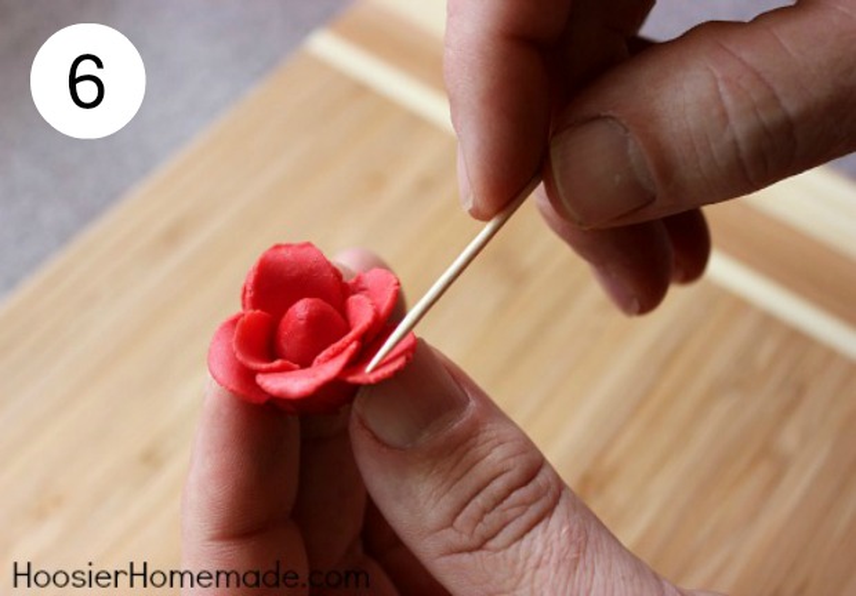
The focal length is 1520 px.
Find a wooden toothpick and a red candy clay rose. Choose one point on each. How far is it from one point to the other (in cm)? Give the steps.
Wooden toothpick: at (452, 273), depth ≈ 23.2 cm
Red candy clay rose: at (305, 331), depth ≈ 22.7 cm
Offset across the image ≈ 2.4 cm
Depth offset = 23.2 - 22.7 = 0.5 cm
Distance = √(offset across the image² + depth offset²) = √(2.4² + 0.5²) = 2.5 cm
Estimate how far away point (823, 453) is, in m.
0.313
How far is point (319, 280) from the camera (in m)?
0.235
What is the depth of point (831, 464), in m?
0.312
